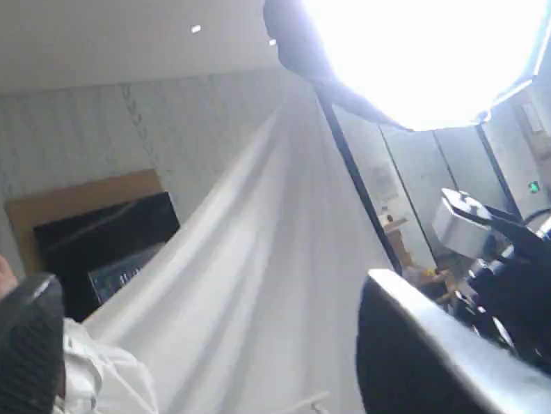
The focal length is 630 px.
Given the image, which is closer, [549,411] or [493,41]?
[549,411]

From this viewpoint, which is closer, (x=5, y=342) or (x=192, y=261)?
(x=5, y=342)

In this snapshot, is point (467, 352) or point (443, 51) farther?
point (443, 51)

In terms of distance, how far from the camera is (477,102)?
1695 millimetres

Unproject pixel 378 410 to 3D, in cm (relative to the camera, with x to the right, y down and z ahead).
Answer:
(1.7, 3.5, 11.5)

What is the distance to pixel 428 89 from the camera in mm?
1629

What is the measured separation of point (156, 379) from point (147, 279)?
9.25 inches

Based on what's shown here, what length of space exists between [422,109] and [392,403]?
62.34 inches

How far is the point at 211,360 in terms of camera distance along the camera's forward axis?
1.562 metres

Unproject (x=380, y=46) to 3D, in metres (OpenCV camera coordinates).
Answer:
(0.254, -0.389, 1.541)

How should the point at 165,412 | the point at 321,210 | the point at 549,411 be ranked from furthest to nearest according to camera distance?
the point at 321,210 > the point at 165,412 > the point at 549,411

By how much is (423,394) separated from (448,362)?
0.010 meters

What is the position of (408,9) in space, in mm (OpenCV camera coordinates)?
(317, -476, 1536)

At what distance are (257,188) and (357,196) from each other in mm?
411

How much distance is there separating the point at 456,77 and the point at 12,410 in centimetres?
168.4

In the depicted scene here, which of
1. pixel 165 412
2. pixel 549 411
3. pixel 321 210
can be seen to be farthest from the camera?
pixel 321 210

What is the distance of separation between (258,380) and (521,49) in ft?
3.606

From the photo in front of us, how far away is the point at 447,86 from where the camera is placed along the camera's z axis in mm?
1656

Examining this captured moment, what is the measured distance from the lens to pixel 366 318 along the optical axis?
4.74 inches

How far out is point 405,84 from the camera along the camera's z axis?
159.5 cm

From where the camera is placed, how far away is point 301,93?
2100 millimetres

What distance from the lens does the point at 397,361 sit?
0.105m

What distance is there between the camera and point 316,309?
1.940 meters
